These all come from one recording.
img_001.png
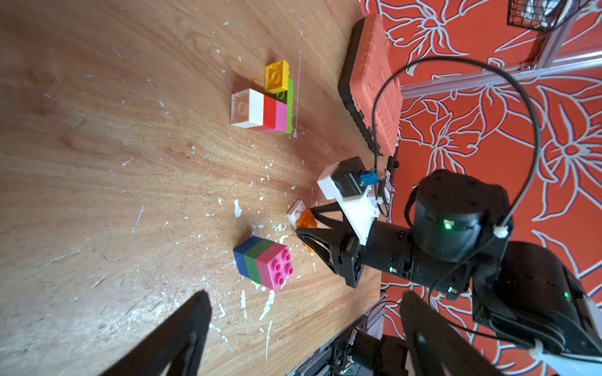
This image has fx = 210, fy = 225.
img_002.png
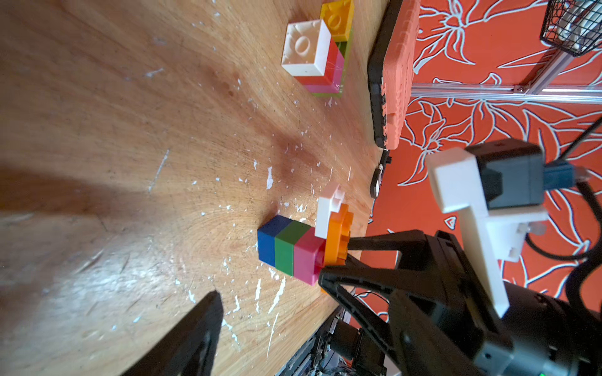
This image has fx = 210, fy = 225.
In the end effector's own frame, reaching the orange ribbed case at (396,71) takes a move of 0.158 metres to the right, 0.082 metres up and 0.342 metres forward.
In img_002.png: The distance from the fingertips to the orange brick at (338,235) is 0.069 metres.
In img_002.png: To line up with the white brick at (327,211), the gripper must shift right.
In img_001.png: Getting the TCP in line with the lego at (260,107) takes 0.047 metres to the left and 0.053 metres up.
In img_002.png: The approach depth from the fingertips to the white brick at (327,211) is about 0.066 metres.
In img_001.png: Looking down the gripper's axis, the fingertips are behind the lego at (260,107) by 0.173 metres.
